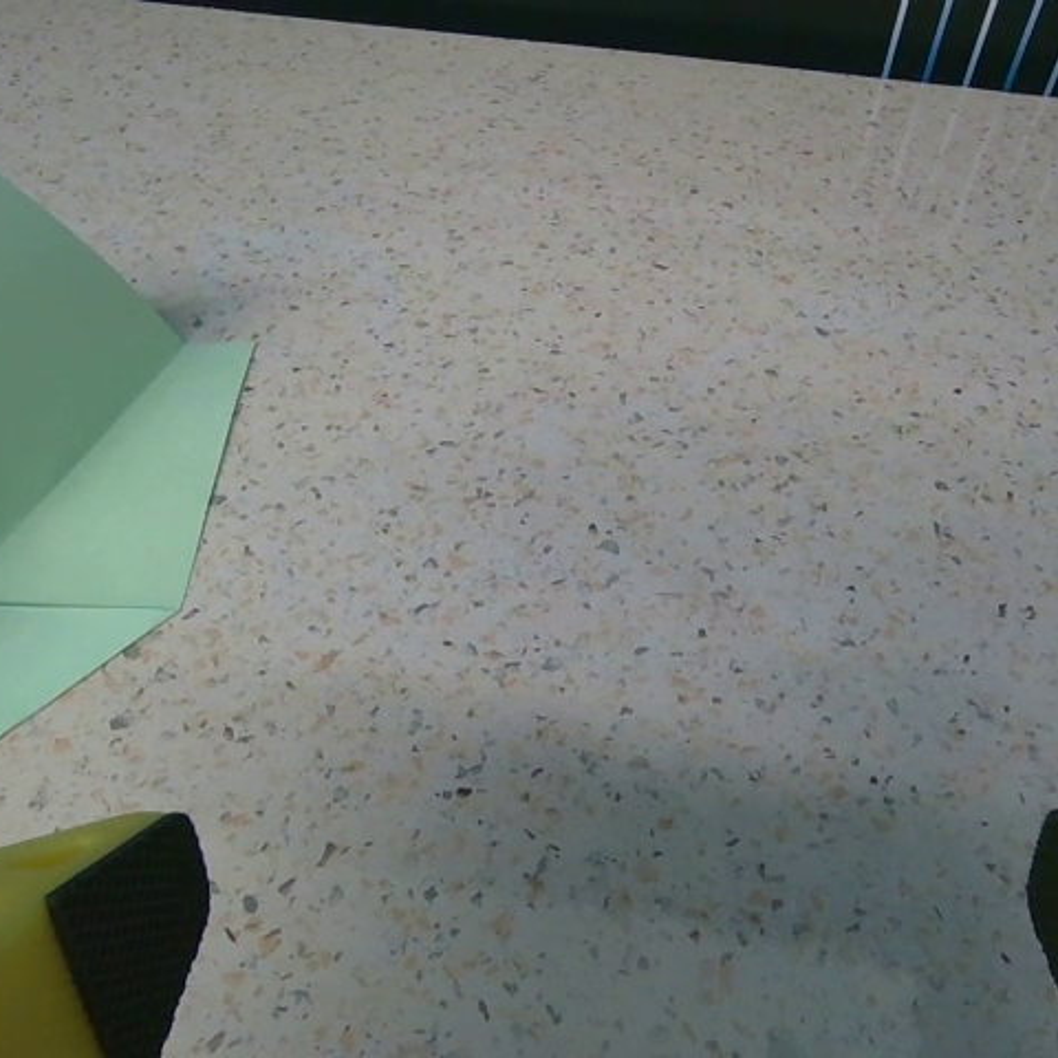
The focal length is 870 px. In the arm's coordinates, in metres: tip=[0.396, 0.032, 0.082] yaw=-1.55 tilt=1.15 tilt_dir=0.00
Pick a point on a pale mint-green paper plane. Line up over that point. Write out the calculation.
Pale mint-green paper plane: pixel (60, 419)
Going straight down, the gripper lands at: (598, 1006)
Offset right in the image ≈ -0.139 m
Offset up in the image ≈ 0.131 m
Image right, in the arm's axes = (cos(yaw), sin(yaw)) = (cos(-1.55), sin(-1.55)) = (0.021, -1.000)
Image up, in the arm's axes = (-sin(yaw), cos(yaw)) = (1.000, 0.021)
Move = offset right × image right + offset up × image up = -0.139 × (0.021, -1.000) + 0.131 × (1.000, 0.021) = (0.128, 0.142) m
New position = tip + move = (0.396, 0.032) + (0.128, 0.142) = (0.524, 0.174) m
Distance to move = √(0.128² + 0.142²) = 0.191 m
Lined up to begin with (within 0.02 m)? 0.191 ≥ 0.02, so no
